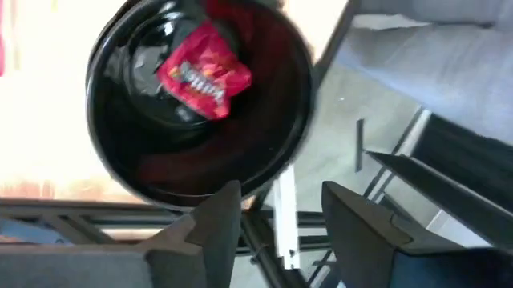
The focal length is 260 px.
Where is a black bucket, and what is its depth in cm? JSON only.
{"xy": [272, 152], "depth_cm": 21.1}
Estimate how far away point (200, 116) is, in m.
0.266
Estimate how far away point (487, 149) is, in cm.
155.4
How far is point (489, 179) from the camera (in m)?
1.512
